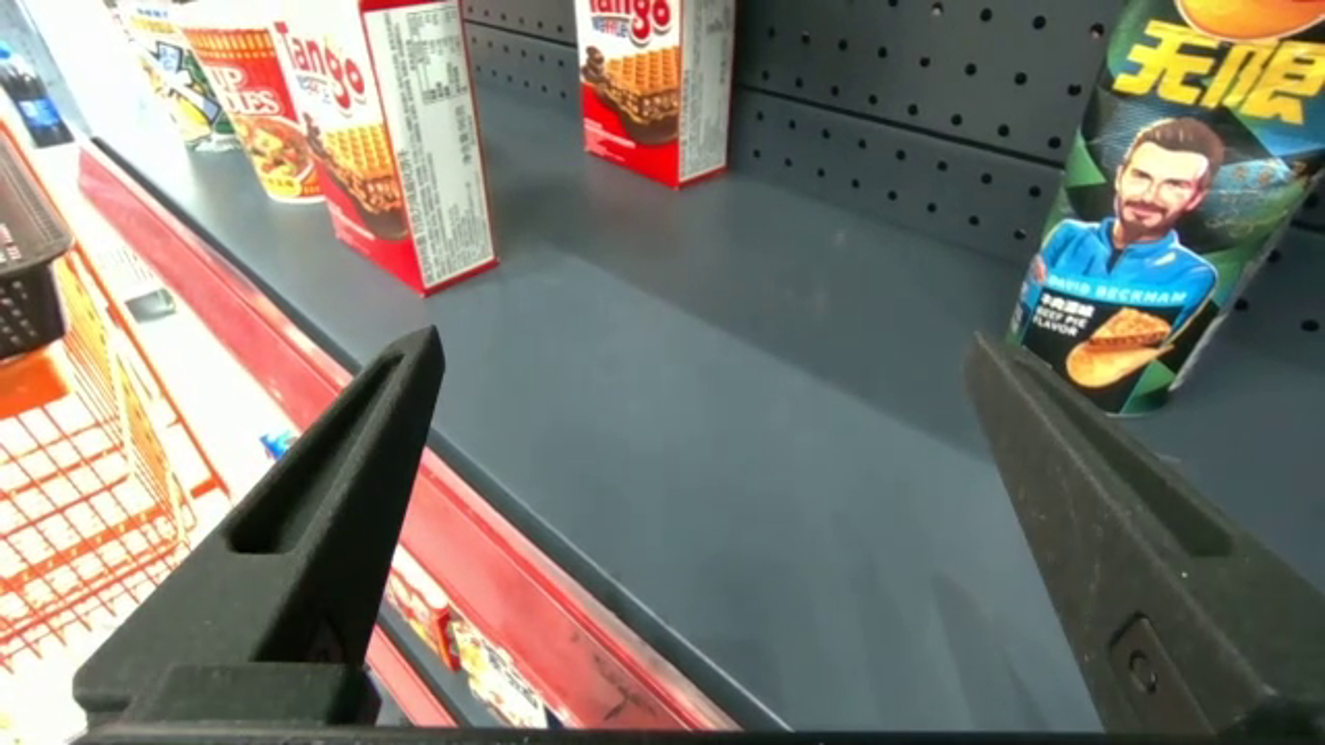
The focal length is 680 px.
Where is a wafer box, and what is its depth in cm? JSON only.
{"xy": [655, 42], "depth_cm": 32.8}
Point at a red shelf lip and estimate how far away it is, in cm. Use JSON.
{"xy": [609, 683], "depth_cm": 17.3}
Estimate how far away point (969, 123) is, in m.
0.30
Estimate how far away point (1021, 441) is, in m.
0.10
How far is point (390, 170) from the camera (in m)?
0.25
